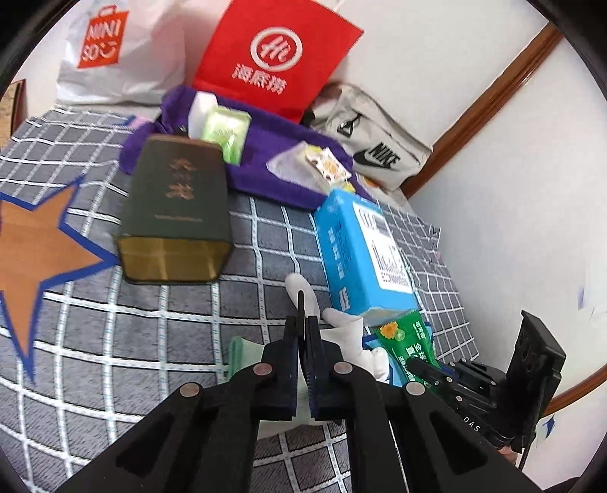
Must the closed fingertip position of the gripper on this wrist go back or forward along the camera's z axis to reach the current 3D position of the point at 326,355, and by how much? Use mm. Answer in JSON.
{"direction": "back", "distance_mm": 38}

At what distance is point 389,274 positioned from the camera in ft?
0.752

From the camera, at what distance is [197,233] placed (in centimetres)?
13.1

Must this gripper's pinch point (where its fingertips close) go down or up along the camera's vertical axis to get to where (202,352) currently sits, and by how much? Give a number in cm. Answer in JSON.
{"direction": "down", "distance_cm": 3.0}

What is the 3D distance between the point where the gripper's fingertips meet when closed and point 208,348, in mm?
78

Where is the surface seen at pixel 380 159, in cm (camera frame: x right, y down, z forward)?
(18.4, -23.7, 46.9)

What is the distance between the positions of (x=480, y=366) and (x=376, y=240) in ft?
0.670

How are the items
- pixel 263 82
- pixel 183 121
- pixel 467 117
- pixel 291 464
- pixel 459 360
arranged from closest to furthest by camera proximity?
pixel 291 464 → pixel 459 360 → pixel 183 121 → pixel 263 82 → pixel 467 117

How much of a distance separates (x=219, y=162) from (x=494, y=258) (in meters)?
0.692

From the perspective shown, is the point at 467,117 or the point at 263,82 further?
the point at 467,117

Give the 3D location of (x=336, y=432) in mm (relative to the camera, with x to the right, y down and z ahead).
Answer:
(33, 151, 168)

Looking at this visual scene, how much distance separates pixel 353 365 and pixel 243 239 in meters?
0.180

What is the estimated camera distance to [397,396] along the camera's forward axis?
6.6 cm

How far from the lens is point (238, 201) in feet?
0.824

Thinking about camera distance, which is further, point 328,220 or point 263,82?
point 263,82

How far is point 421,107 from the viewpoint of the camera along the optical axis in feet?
1.629

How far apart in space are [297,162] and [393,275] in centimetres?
21.5

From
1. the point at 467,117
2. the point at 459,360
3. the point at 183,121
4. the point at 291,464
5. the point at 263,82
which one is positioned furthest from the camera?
the point at 467,117

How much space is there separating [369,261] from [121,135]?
34.2cm

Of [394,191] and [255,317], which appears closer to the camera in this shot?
[255,317]

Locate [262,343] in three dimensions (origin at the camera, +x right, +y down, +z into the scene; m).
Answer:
(-0.030, 0.066, 0.182)

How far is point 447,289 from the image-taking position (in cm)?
44.0

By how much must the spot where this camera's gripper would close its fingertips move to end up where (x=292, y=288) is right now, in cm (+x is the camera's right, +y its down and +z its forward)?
(-0.6, -1.2, 7.8)

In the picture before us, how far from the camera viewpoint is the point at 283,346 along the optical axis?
0.100 metres

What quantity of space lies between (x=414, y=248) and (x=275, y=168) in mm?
328

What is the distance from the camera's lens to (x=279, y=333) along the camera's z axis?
196mm

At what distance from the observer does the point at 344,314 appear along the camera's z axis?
203mm
